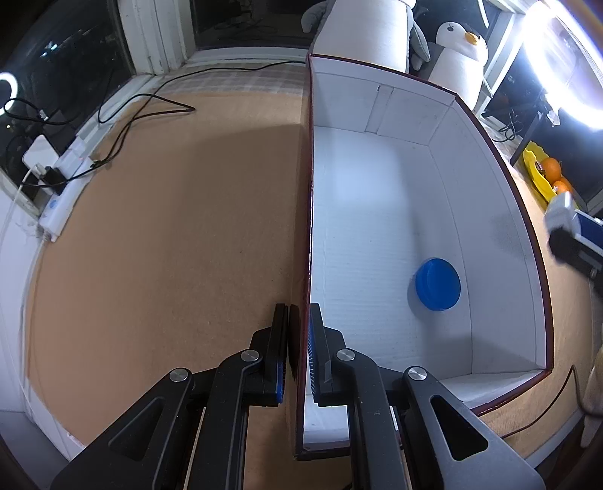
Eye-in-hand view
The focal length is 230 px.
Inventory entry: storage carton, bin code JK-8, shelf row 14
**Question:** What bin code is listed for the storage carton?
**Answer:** The storage carton's bin code is JK-8.

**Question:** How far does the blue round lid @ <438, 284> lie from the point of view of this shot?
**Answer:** 18.2 cm.

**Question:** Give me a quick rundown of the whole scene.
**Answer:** A black gripper reaches over a brown tabletop, with a large white-lined box holding a round blue object. Penguin plushies sit behind the box by dark windows, and there's a yellow container with orange fruit off to the right. Black cables and a white power strip are on the left.

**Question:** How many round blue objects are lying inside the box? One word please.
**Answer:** One

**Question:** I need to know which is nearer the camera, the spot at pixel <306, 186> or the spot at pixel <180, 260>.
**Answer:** The spot at pixel <306, 186>.

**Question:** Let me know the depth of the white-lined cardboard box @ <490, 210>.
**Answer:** 16.7 cm.

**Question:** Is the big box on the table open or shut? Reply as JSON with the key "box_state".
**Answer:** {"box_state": "open"}

